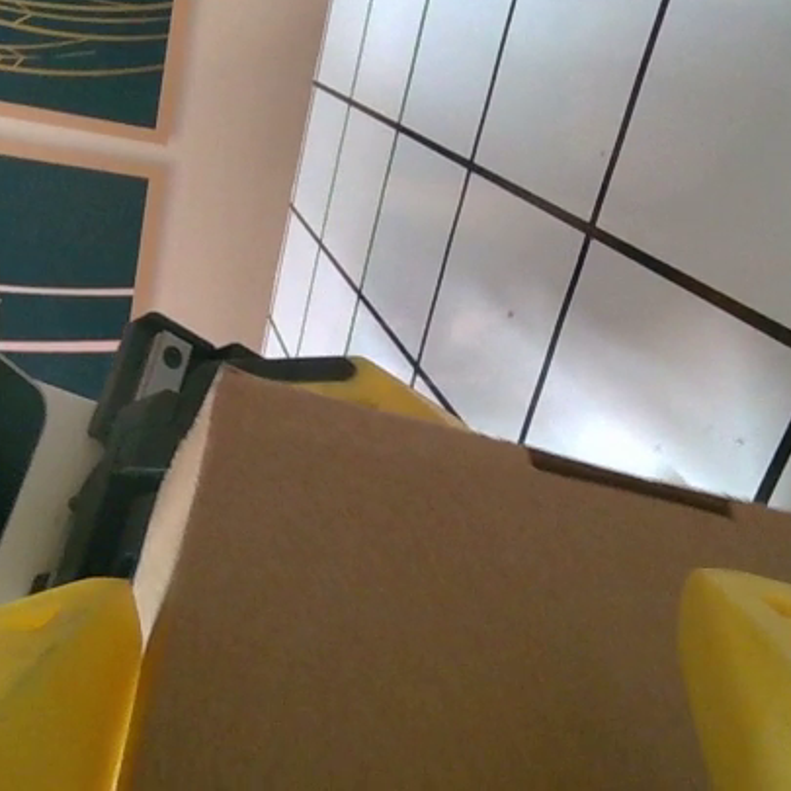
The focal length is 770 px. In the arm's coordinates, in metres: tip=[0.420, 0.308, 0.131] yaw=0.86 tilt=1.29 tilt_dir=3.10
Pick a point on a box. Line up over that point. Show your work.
Box: pixel (508, 536)
Where the gripper would land: (407, 615)
Error right in the picture ~ 0.002 m
Error up in the picture ~ 0.010 m
Picture right, in the arm's axes = (cos(yaw), sin(yaw)) = (cos(0.86), sin(0.86)) = (0.652, 0.758)
Picture up, in the arm's axes = (-sin(yaw), cos(yaw)) = (-0.758, 0.652)
Move = error right * picture right + error up * picture up = 0.002 * (0.652, 0.758) + 0.010 * (-0.758, 0.652) = (-0.006, 0.008) m
Goal = tip + move = (0.420, 0.308) + (-0.006, 0.008) = (0.414, 0.316) m
Length of the move = sqrt((-0.006)**2 + 0.008**2) = 0.010 m
Already lined up (within 0.02 m)? 0.010 < 0.02, so yes
